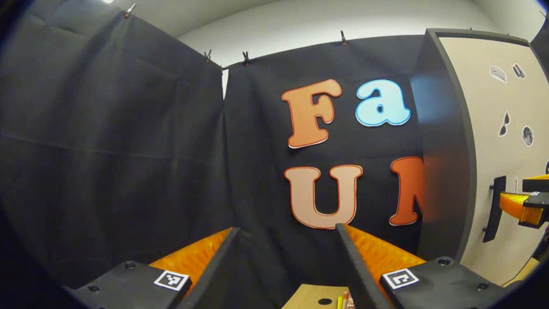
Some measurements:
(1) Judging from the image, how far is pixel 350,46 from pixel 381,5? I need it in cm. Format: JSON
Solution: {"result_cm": 83.6}
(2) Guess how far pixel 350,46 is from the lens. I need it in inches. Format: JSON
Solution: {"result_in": 30.8}
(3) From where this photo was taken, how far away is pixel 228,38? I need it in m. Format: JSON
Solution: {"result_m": 1.463}
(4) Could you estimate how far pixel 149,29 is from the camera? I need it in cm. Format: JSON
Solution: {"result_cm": 52.5}
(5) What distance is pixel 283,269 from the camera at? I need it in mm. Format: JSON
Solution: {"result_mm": 841}
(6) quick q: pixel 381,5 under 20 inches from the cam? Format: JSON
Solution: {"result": false}
